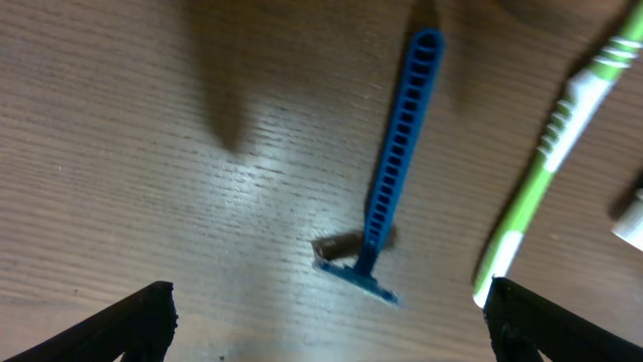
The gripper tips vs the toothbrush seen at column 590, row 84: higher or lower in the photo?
Lower.

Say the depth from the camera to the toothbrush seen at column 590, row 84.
11.7 cm.

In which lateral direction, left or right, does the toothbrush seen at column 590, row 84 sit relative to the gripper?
Right.

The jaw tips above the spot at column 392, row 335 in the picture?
Yes.

